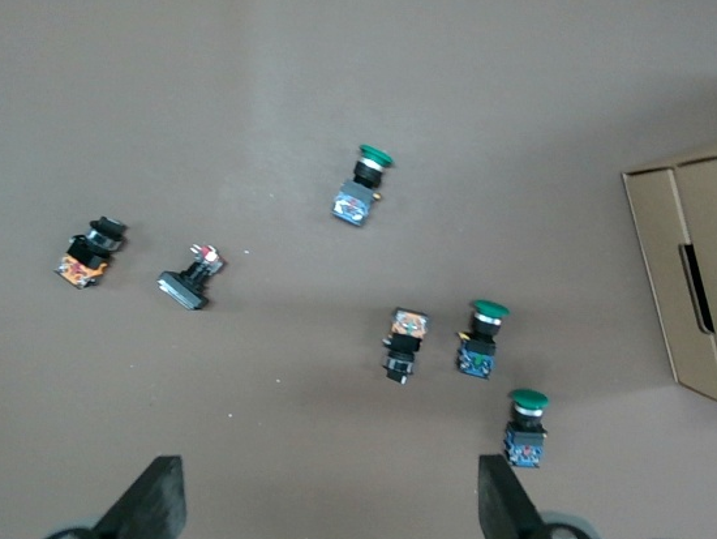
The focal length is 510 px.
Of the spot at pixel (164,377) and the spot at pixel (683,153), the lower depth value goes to the spot at pixel (683,153).
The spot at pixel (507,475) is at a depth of 13 cm.
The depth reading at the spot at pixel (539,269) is 54 cm.
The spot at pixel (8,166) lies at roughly 54 cm from the camera.
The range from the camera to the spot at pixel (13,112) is 54 cm.
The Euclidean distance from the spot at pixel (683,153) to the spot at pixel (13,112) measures 68 cm.
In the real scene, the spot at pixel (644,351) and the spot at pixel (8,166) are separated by 72 cm, point to point.
